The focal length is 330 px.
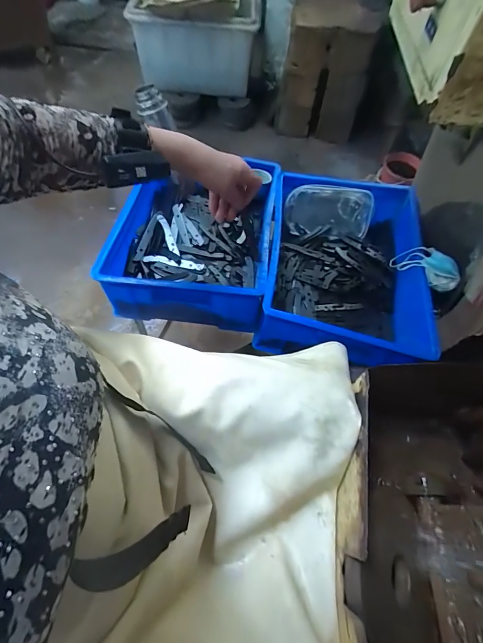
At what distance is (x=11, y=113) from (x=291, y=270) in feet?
1.750

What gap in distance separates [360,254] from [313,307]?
17.0cm

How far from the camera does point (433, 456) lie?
0.571m

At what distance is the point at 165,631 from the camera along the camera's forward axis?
1.096 ft

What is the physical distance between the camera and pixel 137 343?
42.2 cm

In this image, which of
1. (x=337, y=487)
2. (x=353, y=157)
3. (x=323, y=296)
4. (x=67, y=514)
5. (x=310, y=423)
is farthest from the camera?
(x=353, y=157)

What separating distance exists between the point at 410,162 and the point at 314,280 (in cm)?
151.6

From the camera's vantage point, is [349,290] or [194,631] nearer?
[194,631]

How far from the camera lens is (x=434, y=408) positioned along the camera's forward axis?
1.819 ft

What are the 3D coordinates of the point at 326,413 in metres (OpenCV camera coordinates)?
(0.101, 0.110, 0.395)

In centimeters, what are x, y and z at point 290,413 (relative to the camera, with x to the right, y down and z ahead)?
(5.8, 10.9, 39.1)

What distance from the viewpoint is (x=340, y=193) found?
741 mm

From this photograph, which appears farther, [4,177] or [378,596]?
[378,596]

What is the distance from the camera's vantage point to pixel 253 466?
16.06 inches

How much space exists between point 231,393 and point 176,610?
0.232 metres

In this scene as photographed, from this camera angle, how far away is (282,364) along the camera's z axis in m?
0.434

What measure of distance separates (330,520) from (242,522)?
0.112 metres

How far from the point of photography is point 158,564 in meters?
0.348

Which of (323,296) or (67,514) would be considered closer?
(67,514)

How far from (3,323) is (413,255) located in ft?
2.184

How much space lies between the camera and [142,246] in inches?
26.37

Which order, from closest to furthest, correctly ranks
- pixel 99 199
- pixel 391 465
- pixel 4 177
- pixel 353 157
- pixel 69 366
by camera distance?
pixel 69 366 → pixel 4 177 → pixel 391 465 → pixel 99 199 → pixel 353 157

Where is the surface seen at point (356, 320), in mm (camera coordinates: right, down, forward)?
(244, -3, 699)
